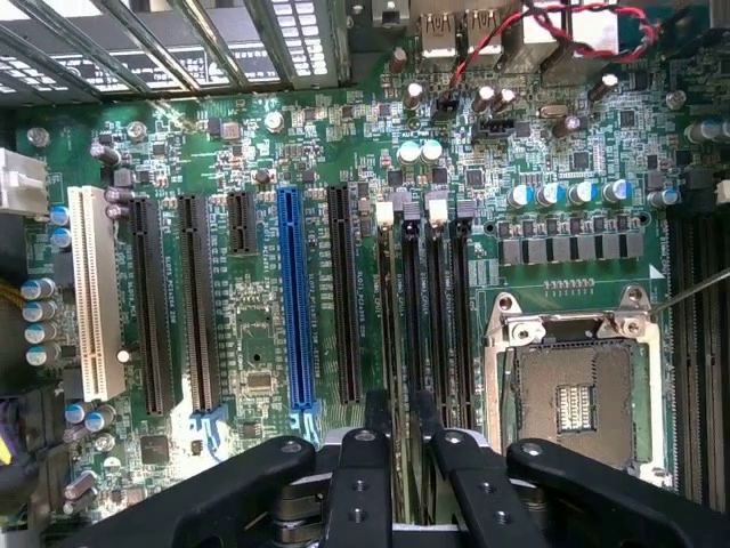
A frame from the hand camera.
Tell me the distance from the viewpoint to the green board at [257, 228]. Its depth is about 0.192 meters.
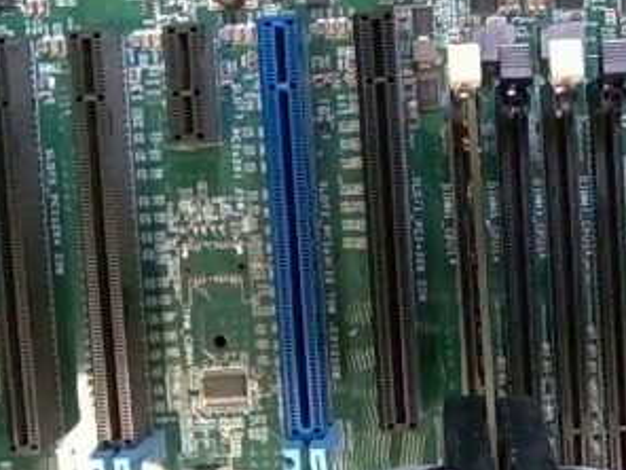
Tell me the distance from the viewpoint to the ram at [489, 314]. Its depth is about 0.183 meters.
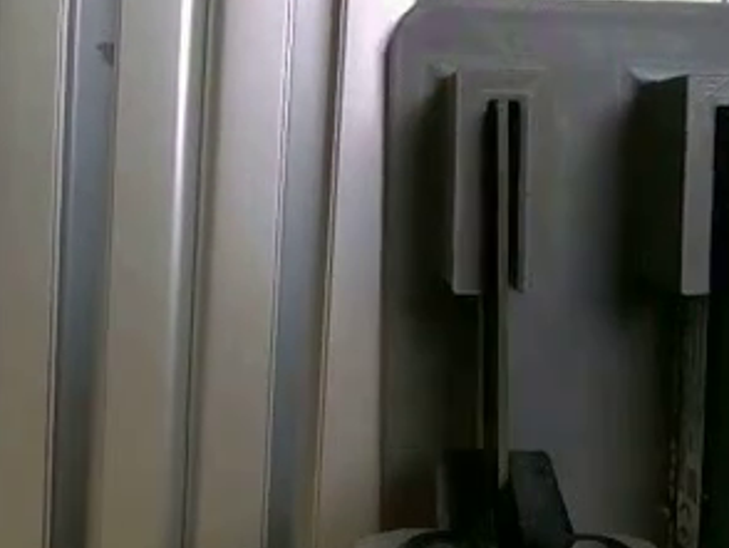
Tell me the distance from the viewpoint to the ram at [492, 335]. Its depth is about 0.158 meters.
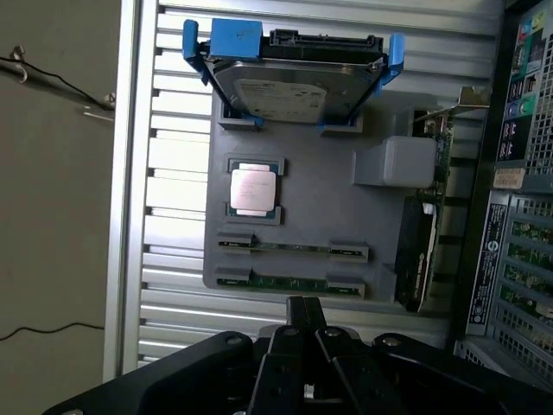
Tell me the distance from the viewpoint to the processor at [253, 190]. Its depth is about 0.323 meters.
